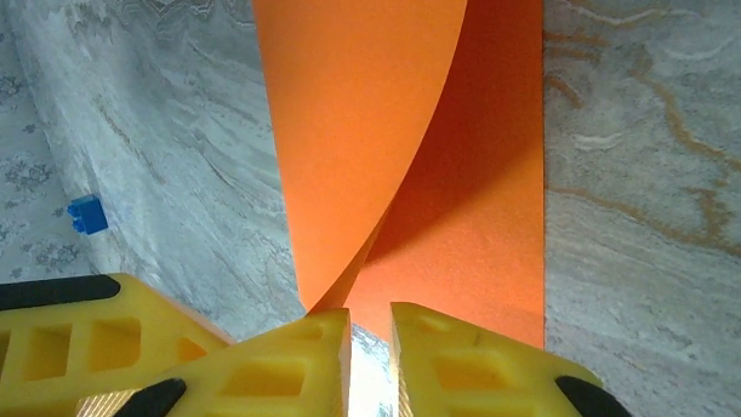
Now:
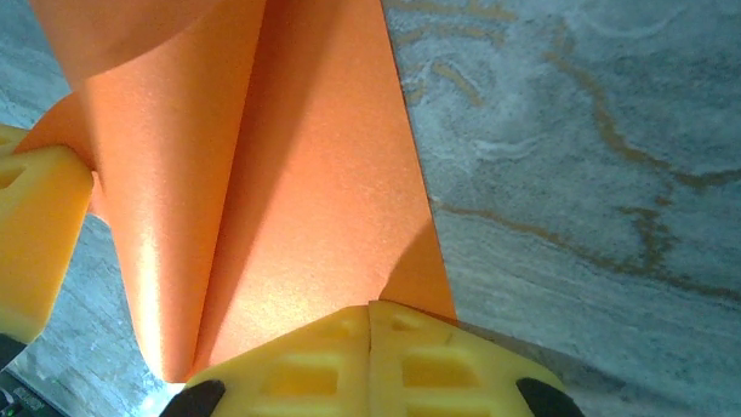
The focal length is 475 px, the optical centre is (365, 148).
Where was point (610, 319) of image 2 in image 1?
[679, 283]
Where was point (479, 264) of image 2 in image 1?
[573, 235]
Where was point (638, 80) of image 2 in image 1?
[699, 90]
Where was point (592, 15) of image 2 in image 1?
[665, 43]
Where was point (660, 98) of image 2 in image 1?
[716, 104]
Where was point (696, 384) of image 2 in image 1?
out of view
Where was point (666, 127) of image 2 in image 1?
[721, 126]
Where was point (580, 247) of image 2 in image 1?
[654, 221]
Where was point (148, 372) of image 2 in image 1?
hidden
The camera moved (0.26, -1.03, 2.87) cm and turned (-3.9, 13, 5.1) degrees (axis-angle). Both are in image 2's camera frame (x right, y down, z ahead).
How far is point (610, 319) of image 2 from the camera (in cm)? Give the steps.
Match in image 1: (679, 283)
Lens distortion: small
Without the rotation = (679, 283) rotated by (3.9, -13, -5.1) degrees = (547, 215)
Shift in y = 215 - 319 = -104 px
Pixels from centre = 215 - 148 = 67 px
Depth = (focal length * move down - pixels from centre * move ahead) / shift = (475 * (-1.03) - 67 * 2.87) / (-104) = (-489.25 - 192.29) / (-104) = -681.54 / (-104) = 6.6 cm
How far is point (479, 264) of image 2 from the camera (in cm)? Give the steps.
Match in image 1: (573, 235)
Lens distortion: small
Without the rotation = (573, 235) rotated by (3.9, -13, -5.1) degrees = (458, 184)
Shift in y = 184 - 264 = -80 px
Pixels from centre = 184 - 148 = 36 px
Depth = (focal length * move down - pixels from centre * move ahead) / shift = (475 * (-1.03) - 36 * 2.87) / (-80) = (-489.25 - 103.32) / (-80) = -592.57 / (-80) = 7.4 cm
